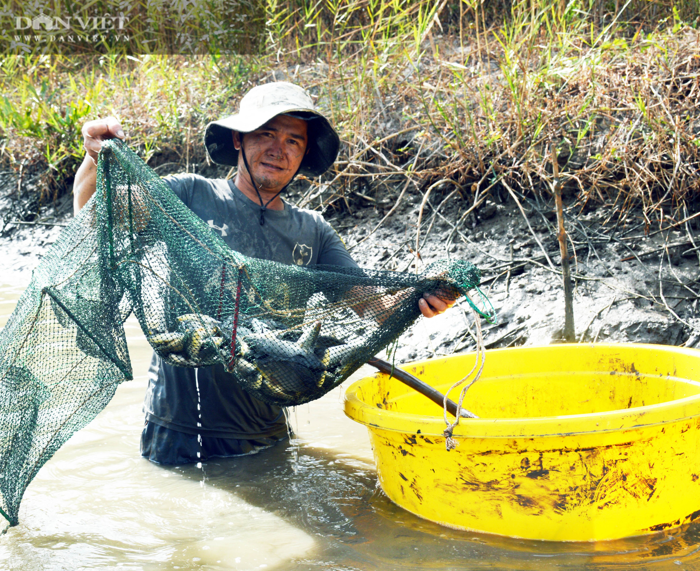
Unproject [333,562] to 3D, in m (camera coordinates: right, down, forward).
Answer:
(-0.05, 0.79, 1.77)

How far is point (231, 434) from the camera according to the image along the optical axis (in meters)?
2.48

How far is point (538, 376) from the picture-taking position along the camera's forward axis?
2.54 metres

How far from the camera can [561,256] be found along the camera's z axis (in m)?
3.04

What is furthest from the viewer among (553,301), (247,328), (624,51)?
(624,51)

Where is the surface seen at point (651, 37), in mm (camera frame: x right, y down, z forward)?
(1980, -1629, 4102)

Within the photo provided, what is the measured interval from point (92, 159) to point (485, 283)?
2340 mm

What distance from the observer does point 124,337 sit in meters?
2.00

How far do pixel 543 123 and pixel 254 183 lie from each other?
80.7 inches

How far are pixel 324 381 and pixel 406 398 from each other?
1.91 ft

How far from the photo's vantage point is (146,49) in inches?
273

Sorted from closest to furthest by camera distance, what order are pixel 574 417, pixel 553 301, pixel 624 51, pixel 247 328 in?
pixel 574 417, pixel 247 328, pixel 553 301, pixel 624 51

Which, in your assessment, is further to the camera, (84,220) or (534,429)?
(84,220)

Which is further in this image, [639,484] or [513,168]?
[513,168]

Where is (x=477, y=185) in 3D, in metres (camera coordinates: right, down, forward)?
(0.81, -0.64, 3.96)

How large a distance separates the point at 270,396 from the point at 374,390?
425 millimetres

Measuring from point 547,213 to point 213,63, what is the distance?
3801 millimetres

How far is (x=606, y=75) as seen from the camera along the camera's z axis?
3998mm

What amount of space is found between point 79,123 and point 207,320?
509cm

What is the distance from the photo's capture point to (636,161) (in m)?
3.64

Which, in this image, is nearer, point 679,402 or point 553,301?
point 679,402

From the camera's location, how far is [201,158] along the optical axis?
5.72 meters

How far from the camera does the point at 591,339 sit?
3158mm
